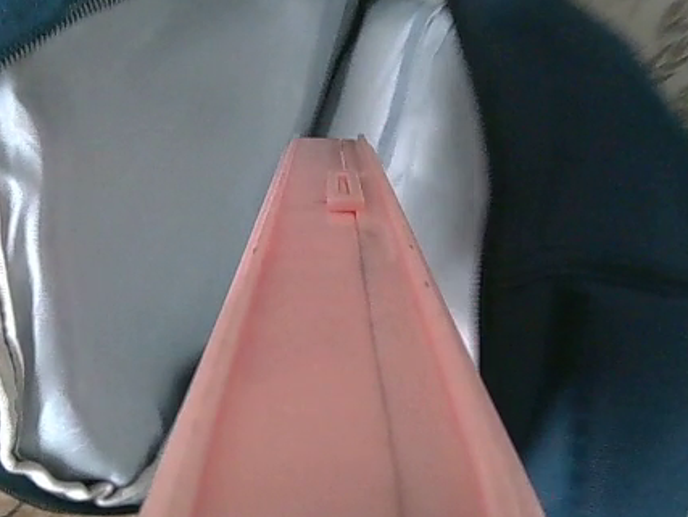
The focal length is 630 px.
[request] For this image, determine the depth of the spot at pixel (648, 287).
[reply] approximately 17 cm
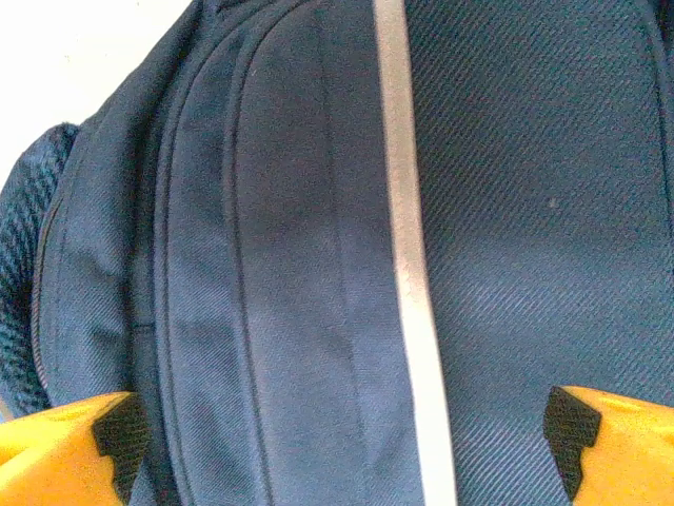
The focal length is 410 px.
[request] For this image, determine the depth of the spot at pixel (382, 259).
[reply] approximately 13 cm
